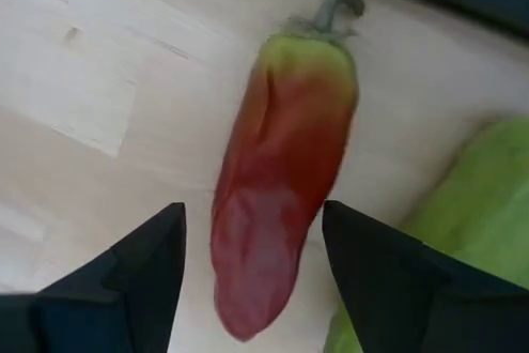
Going straight to the green pepper @ (479, 214) from the red pepper @ (281, 160), does the wrist move toward the image's right or left side? Answer: right
After turning this image 90 degrees to the left, is the green pepper @ (479, 214) in the bottom or top half? Answer: top
